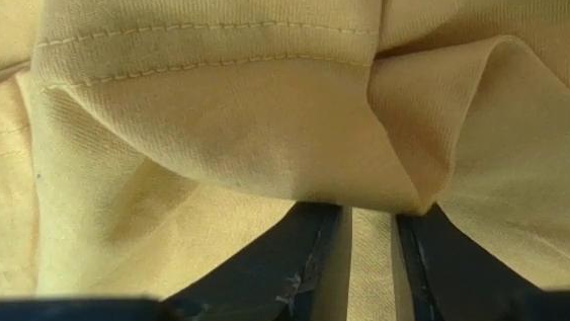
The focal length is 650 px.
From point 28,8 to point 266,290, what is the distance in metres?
0.11

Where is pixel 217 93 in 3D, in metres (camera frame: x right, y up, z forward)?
(-0.013, 0.013, 0.129)

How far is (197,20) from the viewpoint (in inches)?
5.00

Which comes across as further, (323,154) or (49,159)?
(49,159)

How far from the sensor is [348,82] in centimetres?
12.7

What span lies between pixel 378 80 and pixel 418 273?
0.167 feet

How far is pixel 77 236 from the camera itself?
0.17 meters

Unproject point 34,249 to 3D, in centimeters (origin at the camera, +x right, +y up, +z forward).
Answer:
(-7.3, -2.6, 20.7)

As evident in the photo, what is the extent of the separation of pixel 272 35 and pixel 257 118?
0.64 inches

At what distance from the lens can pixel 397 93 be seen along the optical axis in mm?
124

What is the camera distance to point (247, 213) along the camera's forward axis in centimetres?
16.8

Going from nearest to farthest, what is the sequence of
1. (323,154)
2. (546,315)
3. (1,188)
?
(546,315) < (323,154) < (1,188)

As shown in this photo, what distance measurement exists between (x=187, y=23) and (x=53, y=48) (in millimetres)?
28

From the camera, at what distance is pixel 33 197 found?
7.71 inches

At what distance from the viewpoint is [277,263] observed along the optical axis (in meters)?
0.09

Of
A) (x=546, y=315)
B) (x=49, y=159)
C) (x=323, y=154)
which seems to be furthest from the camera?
(x=49, y=159)

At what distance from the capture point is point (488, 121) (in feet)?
0.40

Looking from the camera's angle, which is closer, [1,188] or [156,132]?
[156,132]

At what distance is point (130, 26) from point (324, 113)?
41mm

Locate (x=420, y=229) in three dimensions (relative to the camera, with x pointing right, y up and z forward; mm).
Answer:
(21, -11, 101)

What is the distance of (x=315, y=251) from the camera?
0.312 ft
